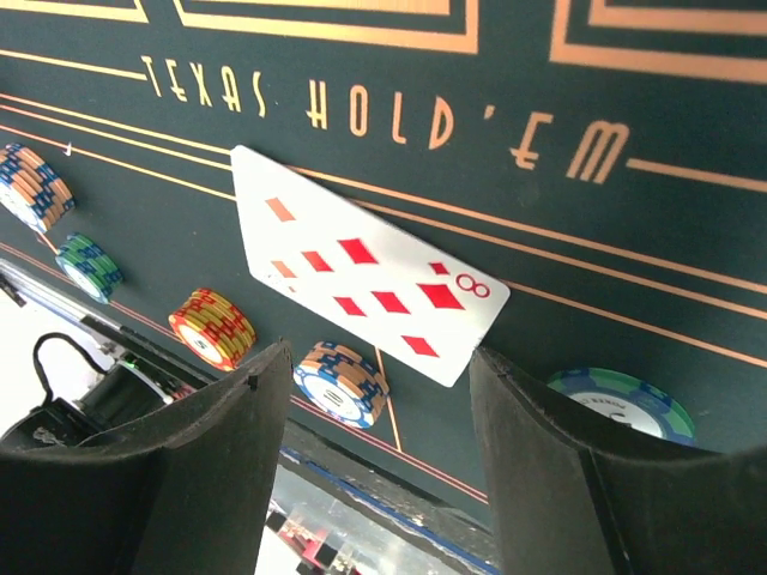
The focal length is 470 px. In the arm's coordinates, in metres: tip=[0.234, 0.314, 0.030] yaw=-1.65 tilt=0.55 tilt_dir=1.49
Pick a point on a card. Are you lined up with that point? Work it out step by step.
Card: pixel (409, 298)
Where the gripper would land: (402, 323)
Offset right in the image ~ 0.002 m
Offset up in the image ~ 0.014 m
Image right, in the arm's axes = (cos(yaw), sin(yaw)) = (cos(-1.65), sin(-1.65)) = (-0.079, -0.997)
Image up, in the arm's axes = (-sin(yaw), cos(yaw)) = (0.997, -0.079)
Move = offset right * image right + offset up * image up = 0.002 * (-0.079, -0.997) + 0.014 * (0.997, -0.079) = (0.014, -0.003) m
Target = tip + move = (0.234, 0.314) + (0.014, -0.003) = (0.248, 0.311) m
Length of the move = sqrt(0.014**2 + (-0.003)**2) = 0.014 m
Lined up (within 0.02 m)? 0.014 < 0.02, so yes
